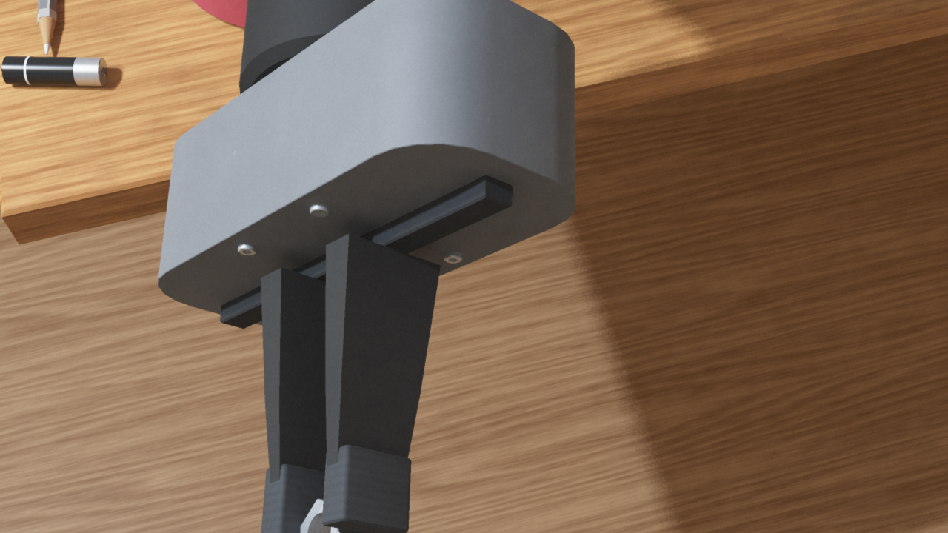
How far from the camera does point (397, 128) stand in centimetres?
29.9

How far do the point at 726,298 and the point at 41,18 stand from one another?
1.046 metres

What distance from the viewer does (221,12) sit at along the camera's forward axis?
2.233 ft

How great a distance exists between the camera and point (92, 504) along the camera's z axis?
4.804 feet

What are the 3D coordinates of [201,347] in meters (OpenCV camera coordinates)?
(-0.324, 0.096, 1.558)

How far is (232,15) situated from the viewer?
67.8 centimetres

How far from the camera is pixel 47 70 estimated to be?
66.1 cm

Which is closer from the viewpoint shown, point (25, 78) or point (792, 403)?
point (25, 78)

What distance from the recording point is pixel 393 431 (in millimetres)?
325

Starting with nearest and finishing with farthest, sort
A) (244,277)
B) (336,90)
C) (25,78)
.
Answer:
(336,90), (244,277), (25,78)

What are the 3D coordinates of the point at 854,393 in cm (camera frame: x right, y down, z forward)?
(43.6, 14.6, 150.5)

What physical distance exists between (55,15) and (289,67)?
1.285ft

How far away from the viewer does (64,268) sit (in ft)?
5.308

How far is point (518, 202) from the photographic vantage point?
1.058ft

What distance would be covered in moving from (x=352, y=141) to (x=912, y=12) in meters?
0.464

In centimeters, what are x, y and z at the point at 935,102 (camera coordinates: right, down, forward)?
(60.1, -21.3, 170.6)

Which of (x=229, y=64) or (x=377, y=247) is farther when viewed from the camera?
(x=229, y=64)

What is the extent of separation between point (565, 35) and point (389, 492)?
0.122 m

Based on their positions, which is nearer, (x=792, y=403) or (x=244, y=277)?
(x=244, y=277)

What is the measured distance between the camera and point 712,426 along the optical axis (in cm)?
149.0

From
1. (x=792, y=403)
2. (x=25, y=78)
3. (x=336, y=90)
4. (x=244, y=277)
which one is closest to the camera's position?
(x=336, y=90)

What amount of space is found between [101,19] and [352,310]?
43.0 cm

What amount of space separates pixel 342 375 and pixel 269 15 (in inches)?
4.04
